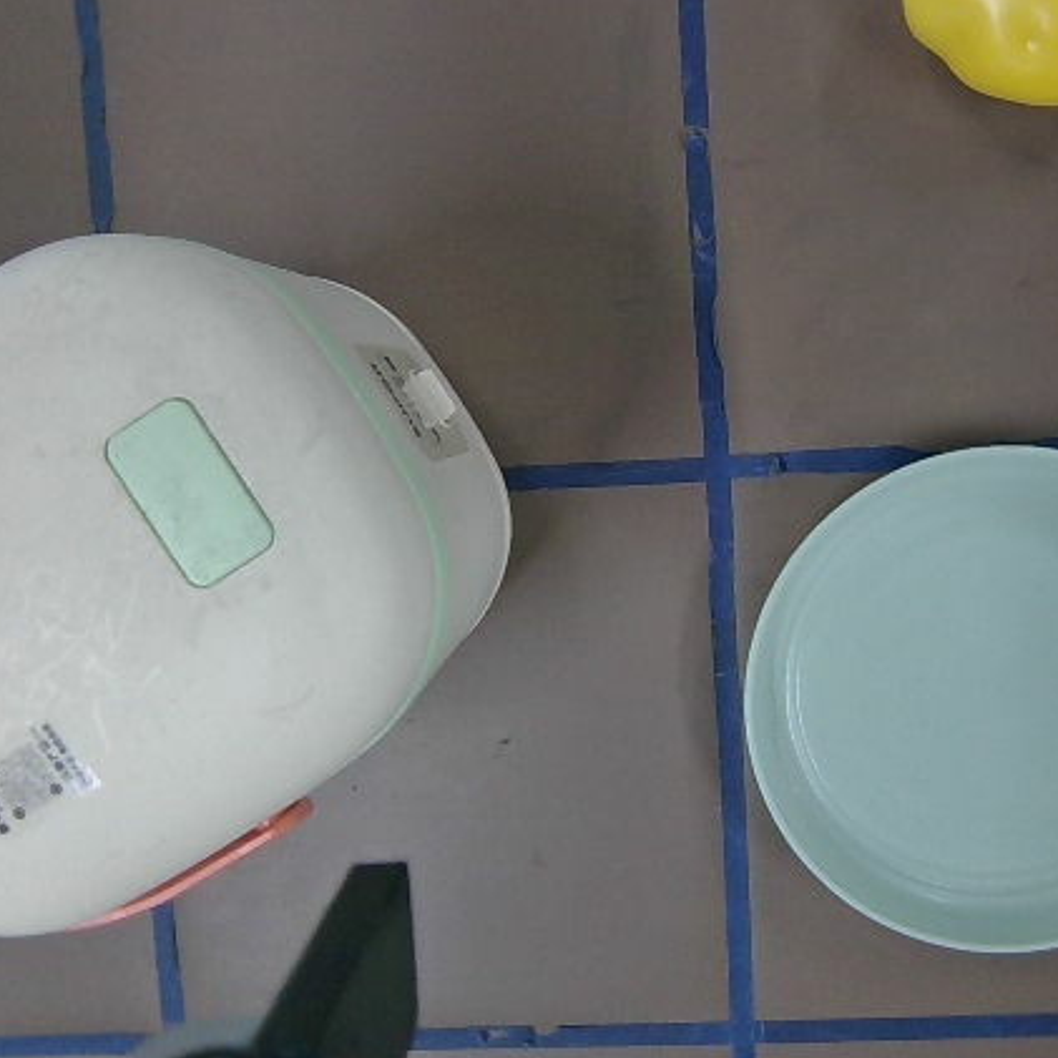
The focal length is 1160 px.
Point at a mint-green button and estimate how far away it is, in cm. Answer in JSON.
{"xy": [169, 458], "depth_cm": 29.7}
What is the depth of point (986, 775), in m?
0.476
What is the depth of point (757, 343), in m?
0.472
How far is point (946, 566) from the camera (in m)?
0.467
